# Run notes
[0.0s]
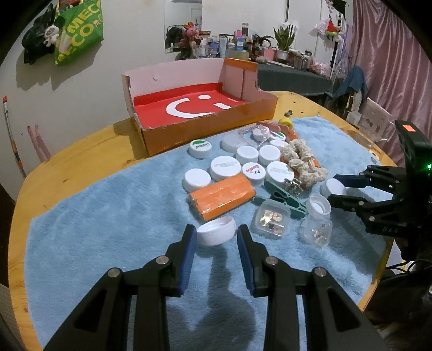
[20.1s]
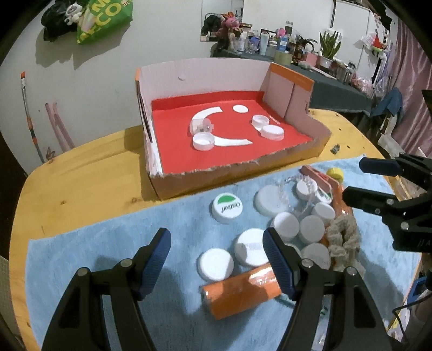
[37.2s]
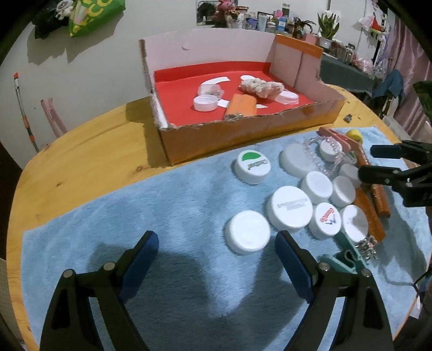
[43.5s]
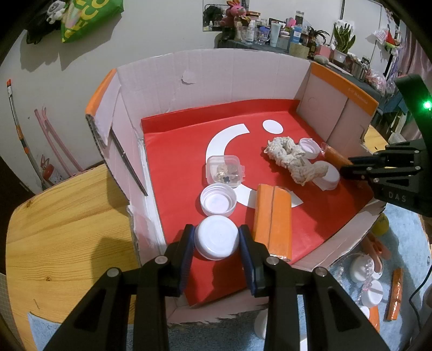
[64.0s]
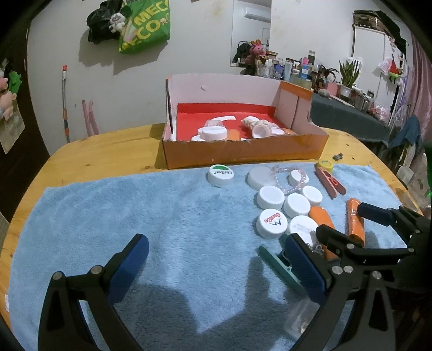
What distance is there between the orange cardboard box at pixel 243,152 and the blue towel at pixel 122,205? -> 175 millimetres
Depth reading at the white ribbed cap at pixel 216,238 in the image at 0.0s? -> 117 millimetres
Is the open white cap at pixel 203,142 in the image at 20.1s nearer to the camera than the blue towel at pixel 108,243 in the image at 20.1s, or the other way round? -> the blue towel
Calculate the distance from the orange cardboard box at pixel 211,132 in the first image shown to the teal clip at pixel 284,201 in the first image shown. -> 166 millimetres
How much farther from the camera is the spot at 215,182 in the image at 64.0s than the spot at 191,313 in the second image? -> 81 millimetres
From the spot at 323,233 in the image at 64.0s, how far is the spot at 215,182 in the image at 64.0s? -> 131 millimetres
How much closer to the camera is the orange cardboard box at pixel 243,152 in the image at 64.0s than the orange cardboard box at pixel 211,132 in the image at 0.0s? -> 41 millimetres
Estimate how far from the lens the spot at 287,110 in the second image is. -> 299 millimetres
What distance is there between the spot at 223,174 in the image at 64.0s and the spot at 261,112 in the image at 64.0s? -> 293 millimetres
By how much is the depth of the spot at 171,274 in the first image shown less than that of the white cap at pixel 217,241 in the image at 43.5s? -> 44 millimetres
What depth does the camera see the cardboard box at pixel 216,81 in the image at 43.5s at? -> 174 millimetres
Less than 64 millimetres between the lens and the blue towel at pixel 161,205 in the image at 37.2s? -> no
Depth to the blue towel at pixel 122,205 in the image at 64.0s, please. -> 175 millimetres
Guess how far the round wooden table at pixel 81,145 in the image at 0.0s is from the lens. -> 271 millimetres
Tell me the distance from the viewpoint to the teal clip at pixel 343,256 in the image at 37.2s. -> 100 millimetres
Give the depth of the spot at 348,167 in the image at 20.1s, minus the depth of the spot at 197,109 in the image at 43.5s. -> 46 millimetres
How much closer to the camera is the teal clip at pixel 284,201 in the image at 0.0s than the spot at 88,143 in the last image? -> 138 millimetres
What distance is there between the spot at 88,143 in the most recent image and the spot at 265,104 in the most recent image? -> 467 millimetres
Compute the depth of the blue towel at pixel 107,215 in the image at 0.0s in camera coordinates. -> 164 millimetres
